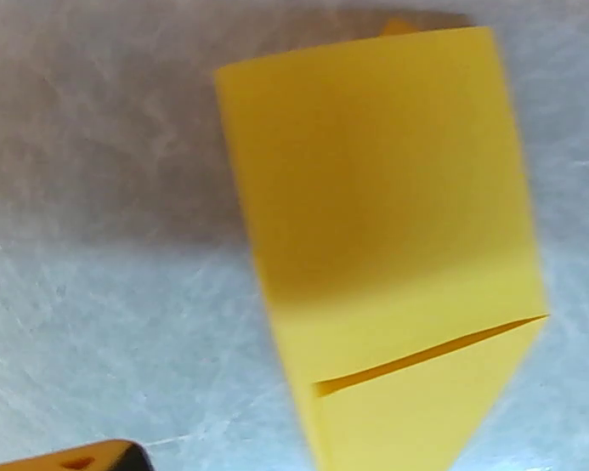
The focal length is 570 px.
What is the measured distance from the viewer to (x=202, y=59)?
0.20 m

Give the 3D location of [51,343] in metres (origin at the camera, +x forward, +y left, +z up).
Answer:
(0.201, 0.094, -0.042)

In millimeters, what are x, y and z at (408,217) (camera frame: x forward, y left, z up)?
(184, -37, 6)

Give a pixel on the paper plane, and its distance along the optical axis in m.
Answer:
(378, 240), 0.182 m

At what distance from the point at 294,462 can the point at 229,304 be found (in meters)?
0.06

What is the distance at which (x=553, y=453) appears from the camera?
0.19 meters

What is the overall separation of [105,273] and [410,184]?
0.11 m

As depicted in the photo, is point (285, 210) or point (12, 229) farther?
point (12, 229)

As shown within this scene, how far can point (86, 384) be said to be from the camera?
0.20m

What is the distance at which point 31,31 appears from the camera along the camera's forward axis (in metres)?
0.20

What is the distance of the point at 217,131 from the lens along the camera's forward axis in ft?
0.65

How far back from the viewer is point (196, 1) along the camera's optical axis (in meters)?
0.20

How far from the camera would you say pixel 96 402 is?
0.20m

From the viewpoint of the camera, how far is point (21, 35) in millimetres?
200

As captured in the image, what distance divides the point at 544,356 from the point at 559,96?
0.10 m

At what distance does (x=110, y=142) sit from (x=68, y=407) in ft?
0.34
